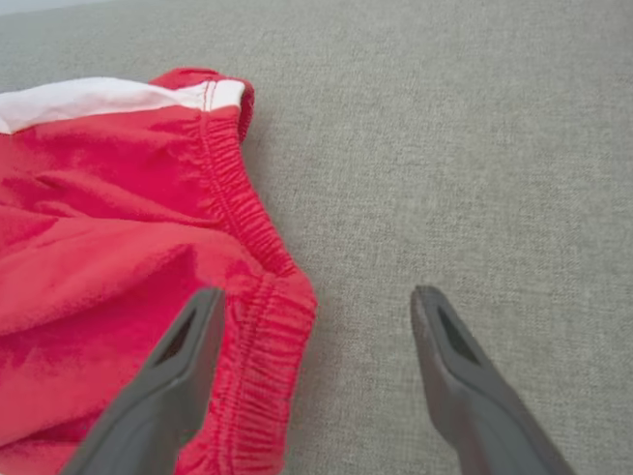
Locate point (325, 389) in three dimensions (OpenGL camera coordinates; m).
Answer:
(0.003, -0.050, -0.154)

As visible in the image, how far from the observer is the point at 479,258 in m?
0.17

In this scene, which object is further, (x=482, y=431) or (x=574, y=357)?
(x=574, y=357)

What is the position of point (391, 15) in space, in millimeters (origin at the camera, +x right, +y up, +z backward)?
(43, 127, -272)

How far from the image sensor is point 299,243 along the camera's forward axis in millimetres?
188

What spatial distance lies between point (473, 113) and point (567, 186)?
54 millimetres

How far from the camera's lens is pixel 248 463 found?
0.12 metres

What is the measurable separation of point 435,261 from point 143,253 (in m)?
0.10

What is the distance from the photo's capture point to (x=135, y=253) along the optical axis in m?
0.15

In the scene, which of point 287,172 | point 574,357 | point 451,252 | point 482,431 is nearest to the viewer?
point 482,431

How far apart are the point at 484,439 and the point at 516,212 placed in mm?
120

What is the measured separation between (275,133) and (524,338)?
0.14m

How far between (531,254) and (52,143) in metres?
0.21

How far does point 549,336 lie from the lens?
0.15m

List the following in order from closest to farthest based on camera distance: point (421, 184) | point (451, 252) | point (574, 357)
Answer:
point (574, 357)
point (451, 252)
point (421, 184)

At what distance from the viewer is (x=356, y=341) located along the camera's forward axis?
161mm

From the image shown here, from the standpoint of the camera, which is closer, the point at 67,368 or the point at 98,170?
the point at 67,368

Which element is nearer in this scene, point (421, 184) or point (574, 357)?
point (574, 357)

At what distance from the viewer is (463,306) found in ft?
0.52

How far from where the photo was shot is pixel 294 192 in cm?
20.4

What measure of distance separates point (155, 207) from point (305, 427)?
105 millimetres

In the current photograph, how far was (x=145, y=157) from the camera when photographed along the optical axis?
19.9 cm

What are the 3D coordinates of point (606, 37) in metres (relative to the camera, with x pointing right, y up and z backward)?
(0.139, 0.096, -0.222)
